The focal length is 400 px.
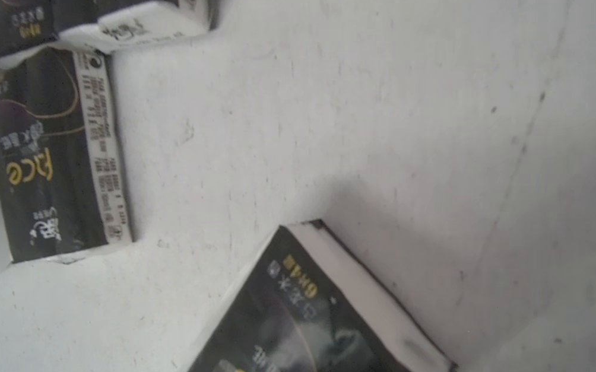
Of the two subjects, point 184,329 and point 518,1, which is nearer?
point 518,1

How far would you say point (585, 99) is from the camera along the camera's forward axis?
76 millimetres

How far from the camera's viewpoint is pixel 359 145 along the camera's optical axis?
9.6cm

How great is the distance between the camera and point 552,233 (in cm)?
7.9

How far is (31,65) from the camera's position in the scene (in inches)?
4.77

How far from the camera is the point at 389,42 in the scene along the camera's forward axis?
0.091 meters

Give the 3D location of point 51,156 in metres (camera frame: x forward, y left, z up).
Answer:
(0.118, 0.074, 0.008)

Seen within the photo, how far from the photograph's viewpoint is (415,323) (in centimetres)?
9.1

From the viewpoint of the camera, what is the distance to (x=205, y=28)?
11.0cm

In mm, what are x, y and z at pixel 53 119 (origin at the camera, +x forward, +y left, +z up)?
(118, 74, 18)

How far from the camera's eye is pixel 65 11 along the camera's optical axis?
11.3 cm

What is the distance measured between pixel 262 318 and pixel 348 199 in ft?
0.110

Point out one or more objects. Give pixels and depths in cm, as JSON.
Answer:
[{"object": "seventh packet", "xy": [308, 345], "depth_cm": 7.9}]

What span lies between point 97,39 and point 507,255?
118 mm

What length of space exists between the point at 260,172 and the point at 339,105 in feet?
0.089

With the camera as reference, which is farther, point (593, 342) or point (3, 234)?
point (3, 234)

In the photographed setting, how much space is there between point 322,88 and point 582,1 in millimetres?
51

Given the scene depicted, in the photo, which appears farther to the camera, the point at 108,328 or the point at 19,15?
the point at 108,328
